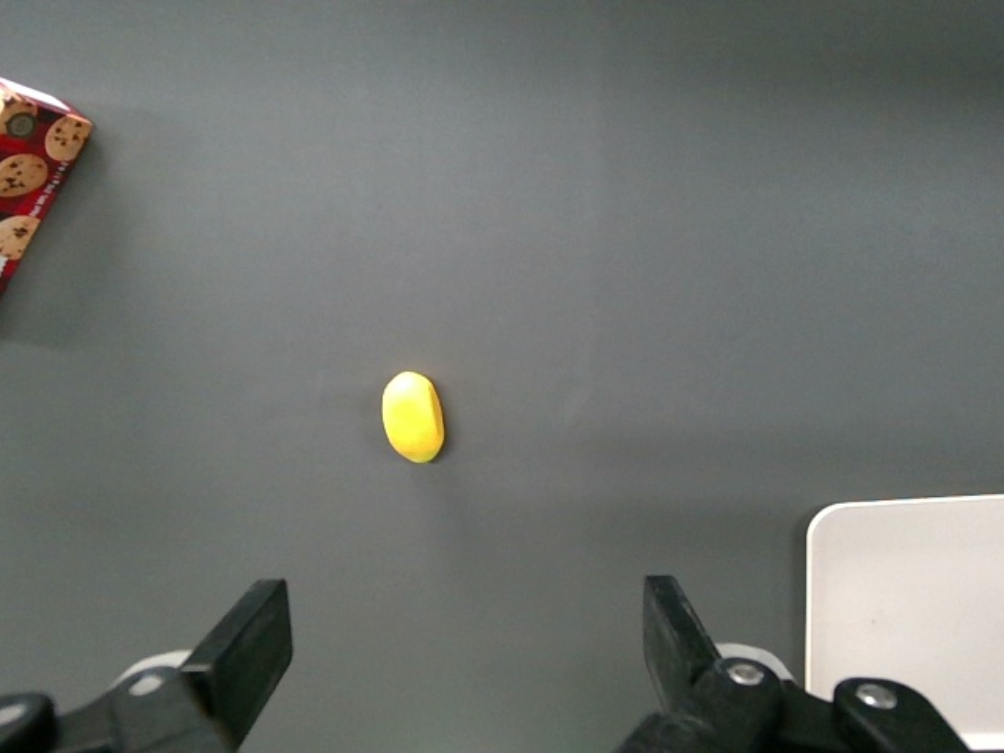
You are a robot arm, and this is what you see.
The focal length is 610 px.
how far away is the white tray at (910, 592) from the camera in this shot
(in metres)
0.589
